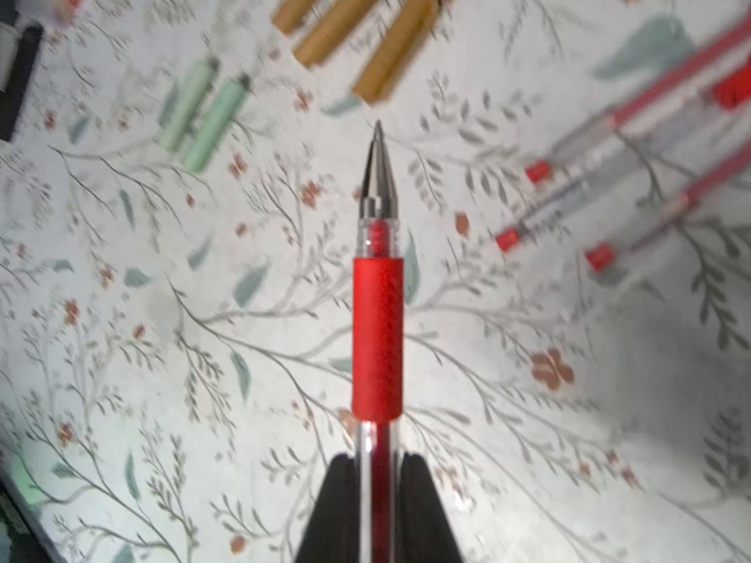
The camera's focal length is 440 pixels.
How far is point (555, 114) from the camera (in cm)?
17.4
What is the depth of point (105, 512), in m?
0.268
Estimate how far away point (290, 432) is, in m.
0.212
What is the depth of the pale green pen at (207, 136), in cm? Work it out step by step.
Real size ≈ 6.3 cm
Edges: (188, 171), (243, 75)
Apparent size = √((243 − 188)² + (171 − 75)²) = 111 px
Distance = focal length × real size ÷ apparent size = 440 × 6.3 ÷ 111 = 25.0 cm
